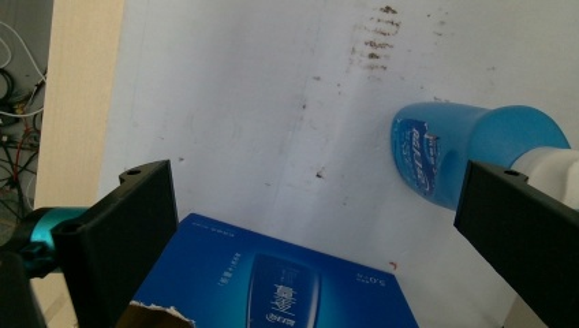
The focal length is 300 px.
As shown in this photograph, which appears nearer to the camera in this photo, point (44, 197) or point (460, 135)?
point (460, 135)

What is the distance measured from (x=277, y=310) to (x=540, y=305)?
187 mm

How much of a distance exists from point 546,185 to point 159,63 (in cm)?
33.6

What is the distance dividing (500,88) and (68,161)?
494mm

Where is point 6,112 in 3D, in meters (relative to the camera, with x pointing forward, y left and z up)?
(1.298, 1.249, 0.227)

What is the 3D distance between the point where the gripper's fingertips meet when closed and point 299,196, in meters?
0.221

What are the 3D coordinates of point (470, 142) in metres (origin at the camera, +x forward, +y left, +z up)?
(0.161, -0.099, 0.012)

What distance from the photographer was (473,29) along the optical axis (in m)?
0.290

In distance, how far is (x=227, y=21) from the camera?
0.304m

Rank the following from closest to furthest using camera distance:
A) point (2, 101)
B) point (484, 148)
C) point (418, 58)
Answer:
point (484, 148)
point (418, 58)
point (2, 101)

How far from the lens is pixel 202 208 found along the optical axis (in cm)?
34.4

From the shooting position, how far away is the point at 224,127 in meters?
0.325

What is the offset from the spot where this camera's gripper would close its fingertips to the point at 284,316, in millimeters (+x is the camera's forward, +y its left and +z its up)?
(109, 13, -107)

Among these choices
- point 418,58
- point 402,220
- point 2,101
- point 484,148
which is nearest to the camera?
point 484,148

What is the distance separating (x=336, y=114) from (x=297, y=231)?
13.9cm

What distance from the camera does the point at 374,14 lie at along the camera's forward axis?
0.293 meters

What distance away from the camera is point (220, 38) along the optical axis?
30.8cm

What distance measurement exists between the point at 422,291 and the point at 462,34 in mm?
281

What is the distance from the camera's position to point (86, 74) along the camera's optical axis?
339 mm

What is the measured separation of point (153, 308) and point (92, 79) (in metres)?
0.277

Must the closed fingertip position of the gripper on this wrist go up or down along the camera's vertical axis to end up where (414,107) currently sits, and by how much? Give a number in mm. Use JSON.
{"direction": "up", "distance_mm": 59}

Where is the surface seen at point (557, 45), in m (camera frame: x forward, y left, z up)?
(0.286, -0.260, 0.115)

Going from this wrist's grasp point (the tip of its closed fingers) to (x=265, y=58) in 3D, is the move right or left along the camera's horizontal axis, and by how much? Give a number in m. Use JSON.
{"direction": "left", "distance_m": 0.035}

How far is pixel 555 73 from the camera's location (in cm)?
29.1

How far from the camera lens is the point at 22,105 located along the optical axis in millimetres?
1286

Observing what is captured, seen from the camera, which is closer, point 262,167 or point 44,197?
point 262,167
